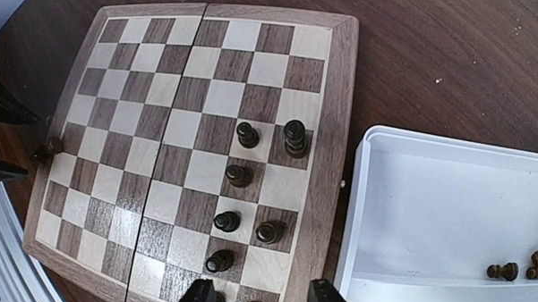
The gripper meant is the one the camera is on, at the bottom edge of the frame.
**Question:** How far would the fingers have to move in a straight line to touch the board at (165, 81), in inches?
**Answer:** 8.2

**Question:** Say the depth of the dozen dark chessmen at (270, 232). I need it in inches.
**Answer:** 7.8

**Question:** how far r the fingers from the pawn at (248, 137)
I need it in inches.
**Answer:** 5.1

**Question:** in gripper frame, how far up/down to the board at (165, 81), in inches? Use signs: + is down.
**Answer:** -0.9

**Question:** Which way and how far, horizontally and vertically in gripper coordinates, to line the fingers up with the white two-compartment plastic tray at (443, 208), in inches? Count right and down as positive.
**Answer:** [5.8, 2.1]

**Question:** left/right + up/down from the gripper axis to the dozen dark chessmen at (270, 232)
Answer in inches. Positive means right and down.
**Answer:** [0.3, 2.2]

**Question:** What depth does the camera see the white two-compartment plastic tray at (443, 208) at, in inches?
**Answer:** 8.2

